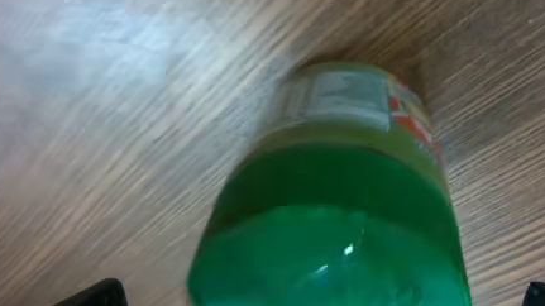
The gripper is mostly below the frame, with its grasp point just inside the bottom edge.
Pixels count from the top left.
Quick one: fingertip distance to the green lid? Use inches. 0.9
